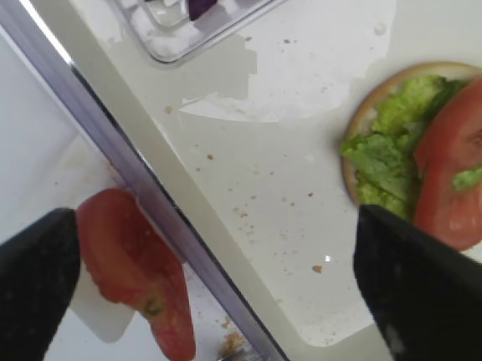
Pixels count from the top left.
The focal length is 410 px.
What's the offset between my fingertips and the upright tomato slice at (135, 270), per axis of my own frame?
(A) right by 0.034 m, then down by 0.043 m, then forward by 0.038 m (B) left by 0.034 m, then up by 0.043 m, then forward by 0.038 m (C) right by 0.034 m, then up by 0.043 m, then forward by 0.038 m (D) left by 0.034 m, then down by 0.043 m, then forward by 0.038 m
(D)
